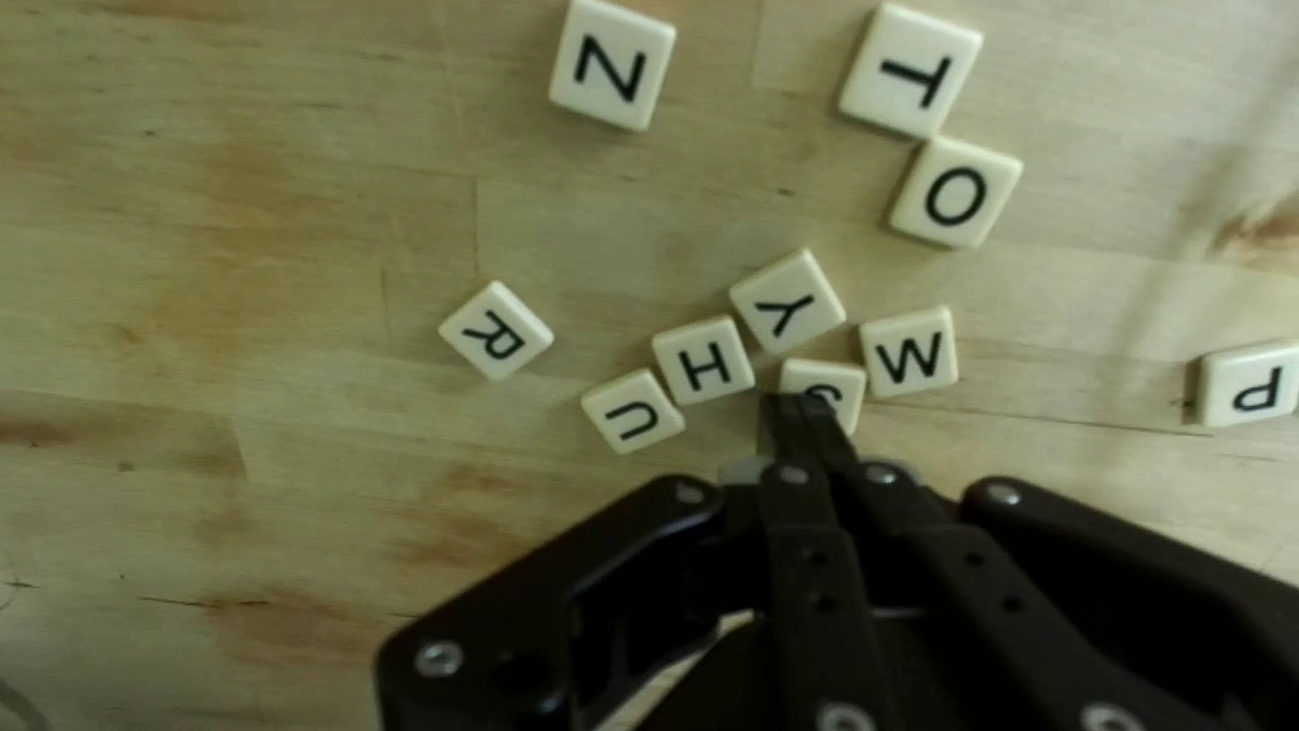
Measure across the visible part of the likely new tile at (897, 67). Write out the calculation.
Real size ≈ 1.9 cm
Edges: (858, 52), (959, 91)
Size in pixels = √((959 − 858)² + (91 − 52)²) = 108 px
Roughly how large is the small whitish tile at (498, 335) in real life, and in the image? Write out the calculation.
Real size ≈ 1.9 cm
Edges: (466, 302), (526, 363)
Size in pixels = √((526 − 466)² + (363 − 302)²) = 86 px
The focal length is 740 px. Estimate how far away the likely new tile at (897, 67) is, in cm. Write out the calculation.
Depth = focal length × real size ÷ size in pixels = 740 × 1.9 ÷ 108 = 13.0 cm
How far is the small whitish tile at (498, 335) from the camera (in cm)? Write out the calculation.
Depth = focal length × real size ÷ size in pixels = 740 × 1.9 ÷ 86 = 16.3 cm
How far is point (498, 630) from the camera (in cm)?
9.0
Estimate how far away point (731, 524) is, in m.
0.123
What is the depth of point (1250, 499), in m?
0.183
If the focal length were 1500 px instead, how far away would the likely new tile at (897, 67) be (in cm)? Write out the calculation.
Depth = focal length × real size ÷ size in pixels = 1500 × 1.9 ÷ 108 = 26.4 cm
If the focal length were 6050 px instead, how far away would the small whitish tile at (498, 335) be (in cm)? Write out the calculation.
Depth = focal length × real size ÷ size in pixels = 6050 × 1.9 ÷ 86 = 133.7 cm
